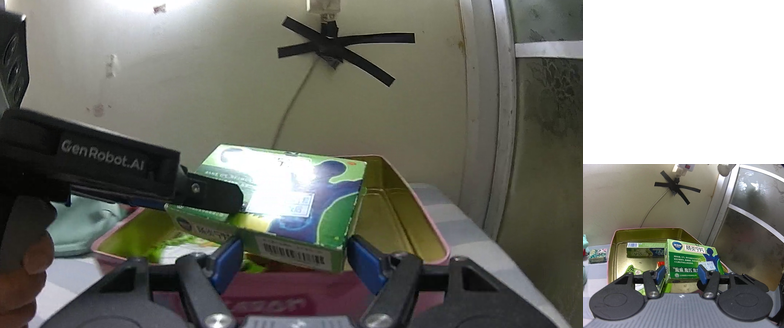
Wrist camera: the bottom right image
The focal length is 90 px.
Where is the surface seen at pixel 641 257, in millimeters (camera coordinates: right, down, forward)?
(-137, 44, 308)

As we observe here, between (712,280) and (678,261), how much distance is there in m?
0.070

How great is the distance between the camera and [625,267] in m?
0.253

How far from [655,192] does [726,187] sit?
1.306 ft

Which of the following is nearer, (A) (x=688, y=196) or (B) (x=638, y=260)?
(B) (x=638, y=260)

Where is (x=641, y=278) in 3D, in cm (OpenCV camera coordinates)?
(-4.2, 3.7, 9.1)

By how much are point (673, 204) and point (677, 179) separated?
11.6cm

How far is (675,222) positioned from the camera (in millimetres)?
455

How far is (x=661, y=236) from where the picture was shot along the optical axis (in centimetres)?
42.1

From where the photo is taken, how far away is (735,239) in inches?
18.12

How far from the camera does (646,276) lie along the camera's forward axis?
0.088 metres

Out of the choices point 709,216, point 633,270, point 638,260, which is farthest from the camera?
point 709,216

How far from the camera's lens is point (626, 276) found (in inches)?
3.32

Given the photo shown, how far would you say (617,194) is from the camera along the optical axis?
0.804ft

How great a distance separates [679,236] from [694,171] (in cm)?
32.9

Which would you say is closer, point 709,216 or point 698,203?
point 698,203

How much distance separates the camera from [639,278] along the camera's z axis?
90mm

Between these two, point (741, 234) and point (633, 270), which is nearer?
point (633, 270)

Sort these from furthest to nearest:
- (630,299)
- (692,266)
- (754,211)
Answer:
(754,211) → (692,266) → (630,299)

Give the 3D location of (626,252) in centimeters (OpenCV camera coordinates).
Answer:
(-20.3, 2.8, 30.6)

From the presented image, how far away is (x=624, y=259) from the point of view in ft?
0.913

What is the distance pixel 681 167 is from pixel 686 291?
1.324 feet

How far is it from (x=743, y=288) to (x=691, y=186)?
44.7 cm
